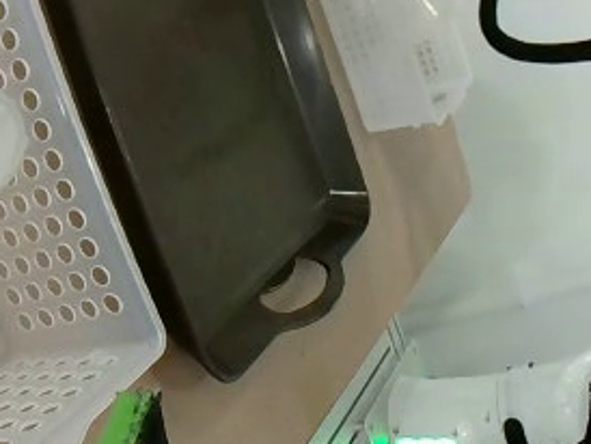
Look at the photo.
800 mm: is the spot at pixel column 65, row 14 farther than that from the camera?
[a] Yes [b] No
b
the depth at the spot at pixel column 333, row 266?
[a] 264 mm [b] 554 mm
b
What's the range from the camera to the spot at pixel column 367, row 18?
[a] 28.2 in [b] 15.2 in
a
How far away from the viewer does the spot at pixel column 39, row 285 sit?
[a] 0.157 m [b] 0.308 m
b
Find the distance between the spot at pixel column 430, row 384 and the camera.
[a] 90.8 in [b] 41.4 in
b
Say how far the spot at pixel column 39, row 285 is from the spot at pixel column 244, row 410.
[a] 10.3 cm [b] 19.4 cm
b
